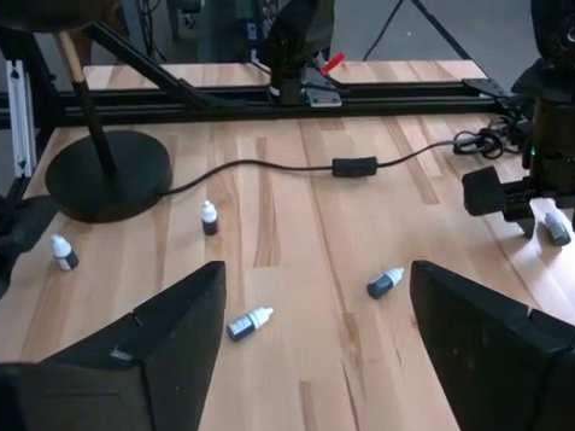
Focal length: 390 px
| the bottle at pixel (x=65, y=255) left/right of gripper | left |
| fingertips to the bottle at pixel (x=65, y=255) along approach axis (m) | 0.273 |
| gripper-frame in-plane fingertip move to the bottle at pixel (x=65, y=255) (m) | left: 0.247, down: 0.128 |
